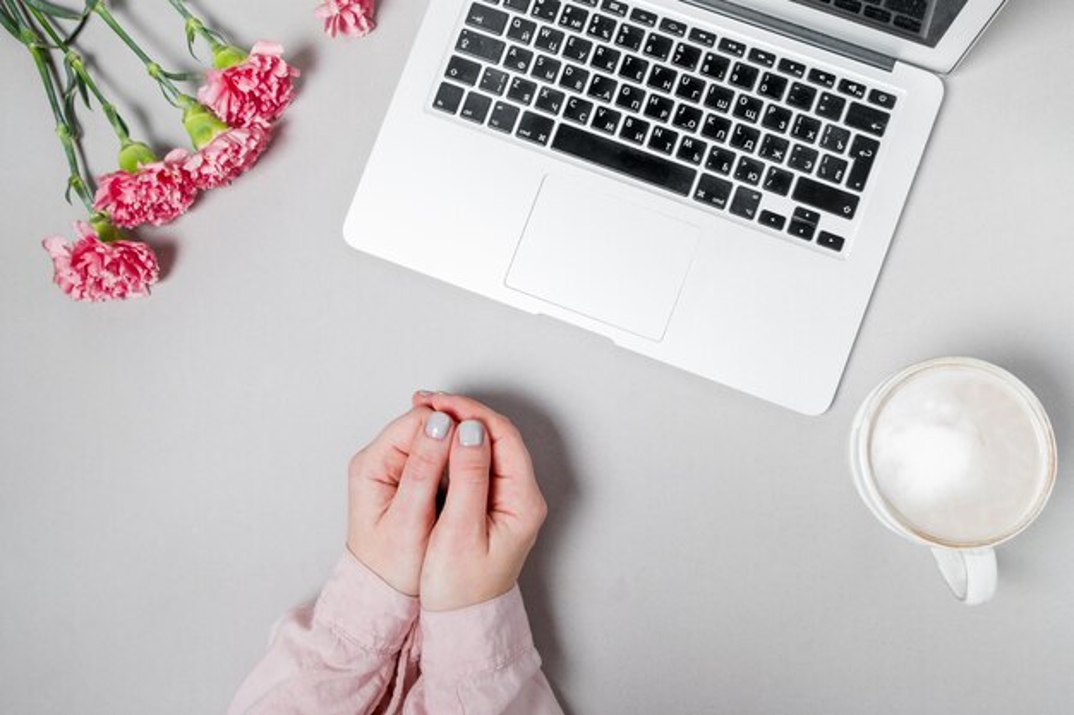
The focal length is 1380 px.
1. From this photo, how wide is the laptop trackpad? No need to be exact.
0.10 m
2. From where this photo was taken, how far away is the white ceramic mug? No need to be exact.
0.81 m
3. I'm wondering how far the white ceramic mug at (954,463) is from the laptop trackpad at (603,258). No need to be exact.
0.24 m
